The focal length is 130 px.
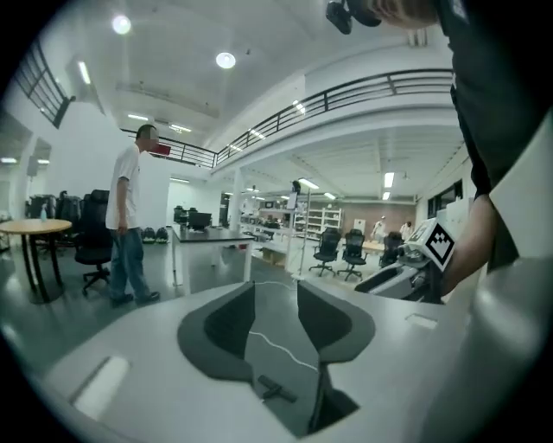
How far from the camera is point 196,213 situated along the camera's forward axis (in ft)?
5.16

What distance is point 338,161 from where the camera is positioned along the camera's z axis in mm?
2930

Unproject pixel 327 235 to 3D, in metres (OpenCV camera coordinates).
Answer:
(1.321, 0.445, 3.176)

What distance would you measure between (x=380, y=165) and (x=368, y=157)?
558 millimetres

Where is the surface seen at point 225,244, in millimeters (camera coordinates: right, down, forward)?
(-493, 257, 1224)

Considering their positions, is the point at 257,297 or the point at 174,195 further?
the point at 174,195

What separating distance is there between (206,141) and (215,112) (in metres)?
1.43

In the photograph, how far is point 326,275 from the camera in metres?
2.79

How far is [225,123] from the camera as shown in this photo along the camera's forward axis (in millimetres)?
4347

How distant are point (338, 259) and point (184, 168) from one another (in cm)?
636.8

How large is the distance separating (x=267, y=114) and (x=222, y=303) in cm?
483.7

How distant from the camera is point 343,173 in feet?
11.70

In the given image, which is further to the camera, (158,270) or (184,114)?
(184,114)

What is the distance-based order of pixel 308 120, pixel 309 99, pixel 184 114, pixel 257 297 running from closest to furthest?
pixel 257 297 → pixel 308 120 → pixel 309 99 → pixel 184 114

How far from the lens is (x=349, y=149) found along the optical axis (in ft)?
7.52

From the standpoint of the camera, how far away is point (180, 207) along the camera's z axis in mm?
4715

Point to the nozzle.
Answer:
(275, 388)

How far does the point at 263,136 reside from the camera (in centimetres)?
335.1
